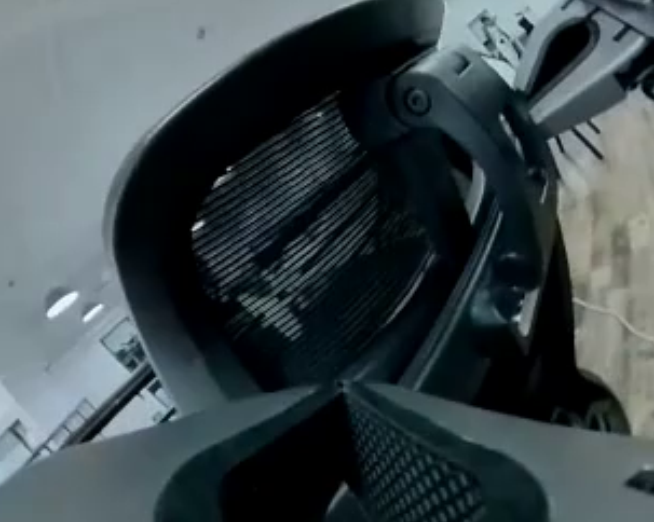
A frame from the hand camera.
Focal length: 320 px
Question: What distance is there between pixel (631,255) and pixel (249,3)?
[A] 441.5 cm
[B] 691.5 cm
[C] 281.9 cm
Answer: [A]

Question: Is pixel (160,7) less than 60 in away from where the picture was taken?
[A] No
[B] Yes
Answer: [A]

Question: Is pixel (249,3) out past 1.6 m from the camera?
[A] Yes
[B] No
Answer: [A]

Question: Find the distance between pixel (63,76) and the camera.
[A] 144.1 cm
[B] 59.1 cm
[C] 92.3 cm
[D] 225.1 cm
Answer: [D]

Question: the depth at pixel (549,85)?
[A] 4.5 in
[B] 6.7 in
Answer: [B]

